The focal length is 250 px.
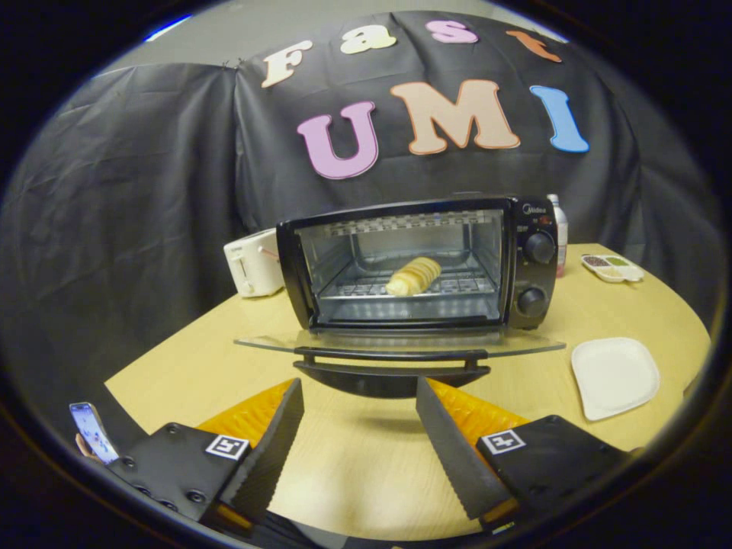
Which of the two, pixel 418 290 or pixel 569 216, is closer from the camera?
pixel 418 290

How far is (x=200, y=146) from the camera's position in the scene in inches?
25.85

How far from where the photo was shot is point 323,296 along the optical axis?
35.7 centimetres

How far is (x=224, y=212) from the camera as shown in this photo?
0.81m

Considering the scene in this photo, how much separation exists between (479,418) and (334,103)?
0.96 meters

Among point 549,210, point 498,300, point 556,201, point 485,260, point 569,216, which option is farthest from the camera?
point 569,216

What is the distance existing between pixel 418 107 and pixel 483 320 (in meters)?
0.71

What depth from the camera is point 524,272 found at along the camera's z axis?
0.836 feet

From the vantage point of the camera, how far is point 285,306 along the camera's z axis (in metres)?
0.51

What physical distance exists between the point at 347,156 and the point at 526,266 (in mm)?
704

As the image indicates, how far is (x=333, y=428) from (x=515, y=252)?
29.3 centimetres

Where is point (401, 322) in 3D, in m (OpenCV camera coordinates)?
(0.048, 0.074, 0.326)

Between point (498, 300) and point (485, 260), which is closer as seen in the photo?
point (498, 300)

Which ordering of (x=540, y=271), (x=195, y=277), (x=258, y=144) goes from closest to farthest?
(x=540, y=271), (x=195, y=277), (x=258, y=144)

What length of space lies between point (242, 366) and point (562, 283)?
62.7 cm

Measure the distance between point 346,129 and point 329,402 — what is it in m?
0.85

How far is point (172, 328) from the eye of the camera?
2.037 feet

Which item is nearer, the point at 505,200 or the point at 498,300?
the point at 505,200

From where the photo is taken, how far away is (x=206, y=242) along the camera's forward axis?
29.43 inches

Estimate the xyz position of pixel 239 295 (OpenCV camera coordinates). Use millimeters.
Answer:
(-351, 64, 627)

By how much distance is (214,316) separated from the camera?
1.701 feet

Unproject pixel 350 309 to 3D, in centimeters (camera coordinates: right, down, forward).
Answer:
(-2.4, 6.0, 37.5)

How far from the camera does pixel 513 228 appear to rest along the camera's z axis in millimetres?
240
